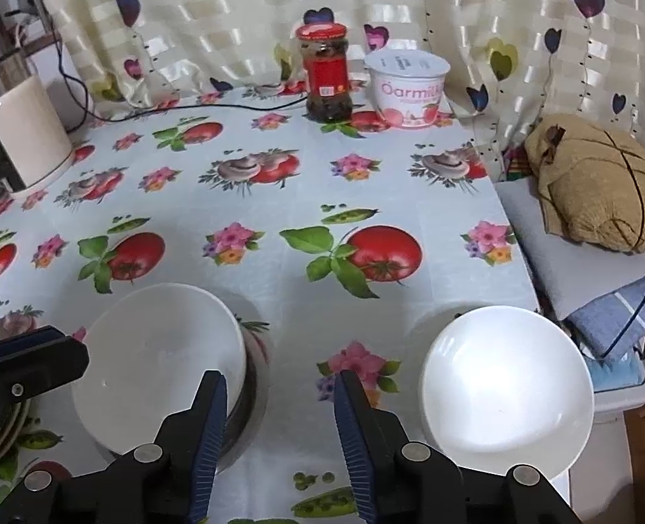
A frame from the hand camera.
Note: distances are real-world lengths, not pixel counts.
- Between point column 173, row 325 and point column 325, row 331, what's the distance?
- 0.112 m
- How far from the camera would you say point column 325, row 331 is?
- 0.277 m
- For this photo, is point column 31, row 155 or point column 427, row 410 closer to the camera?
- point column 427, row 410
